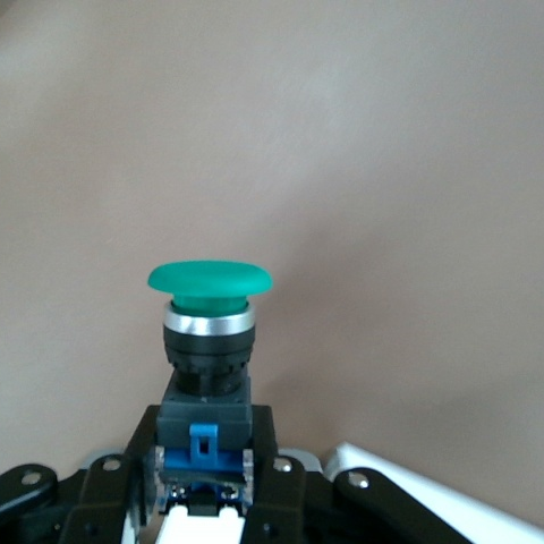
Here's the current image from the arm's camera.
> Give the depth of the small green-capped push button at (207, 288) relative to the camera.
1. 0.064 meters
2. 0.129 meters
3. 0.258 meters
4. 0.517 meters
2. 0.129 meters
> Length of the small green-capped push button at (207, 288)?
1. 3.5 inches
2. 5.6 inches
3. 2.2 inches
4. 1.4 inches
4. 1.4 inches
